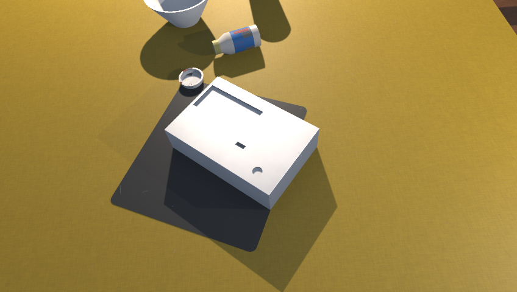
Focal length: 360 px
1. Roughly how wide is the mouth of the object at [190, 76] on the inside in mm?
43
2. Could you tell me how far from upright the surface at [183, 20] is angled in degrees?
31
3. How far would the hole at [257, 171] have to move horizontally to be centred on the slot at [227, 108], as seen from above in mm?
138
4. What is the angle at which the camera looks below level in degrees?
57
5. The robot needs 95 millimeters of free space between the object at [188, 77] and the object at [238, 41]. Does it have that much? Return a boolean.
False
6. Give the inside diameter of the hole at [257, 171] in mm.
16
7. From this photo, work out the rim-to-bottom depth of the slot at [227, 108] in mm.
5
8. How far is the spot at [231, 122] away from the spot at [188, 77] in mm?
195
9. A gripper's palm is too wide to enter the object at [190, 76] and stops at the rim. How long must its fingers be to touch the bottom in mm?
9
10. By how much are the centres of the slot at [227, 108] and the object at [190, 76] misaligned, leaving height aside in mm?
151
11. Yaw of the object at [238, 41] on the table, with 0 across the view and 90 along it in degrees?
19
